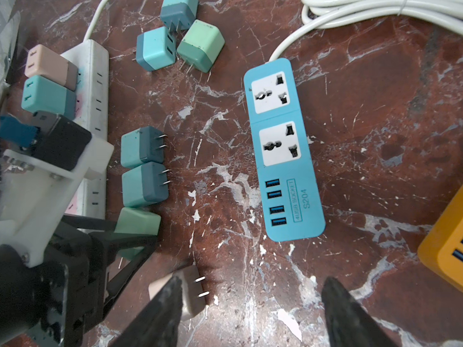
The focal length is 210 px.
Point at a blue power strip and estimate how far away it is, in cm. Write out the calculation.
Position in the image: (294, 217)
Edge pixels: (266, 63), (297, 238)
Apparent span = √((297 − 266)² + (238 − 63)²) = 178 px
True span ≈ 15.8 cm
Depth = focal length × true span ÷ apparent span = 210 × 15.8 ÷ 178 = 18.6 cm
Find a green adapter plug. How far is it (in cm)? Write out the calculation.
Position in the image: (199, 48)
Edge pixels: (185, 35), (218, 54)
Apparent span = √((218 − 185)² + (54 − 35)²) = 38 px
True span ≈ 4.6 cm
Depth = focal length × true span ÷ apparent span = 210 × 4.6 ÷ 38 = 25.4 cm
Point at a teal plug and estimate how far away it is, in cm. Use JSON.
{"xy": [47, 96], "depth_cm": 26.8}
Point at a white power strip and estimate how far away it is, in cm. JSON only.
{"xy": [88, 56], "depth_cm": 31.5}
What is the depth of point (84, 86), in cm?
30.4
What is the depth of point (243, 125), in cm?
24.4
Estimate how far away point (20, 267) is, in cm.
13.6
